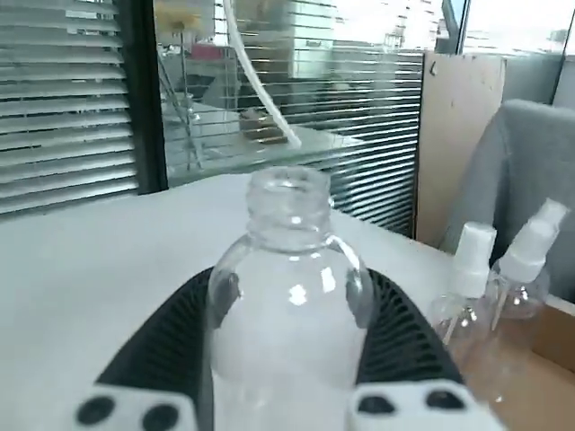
point (302, 259) depth (cm): 11
range to point (544, 133) (cm): 46
point (187, 41) depth value (cm): 76
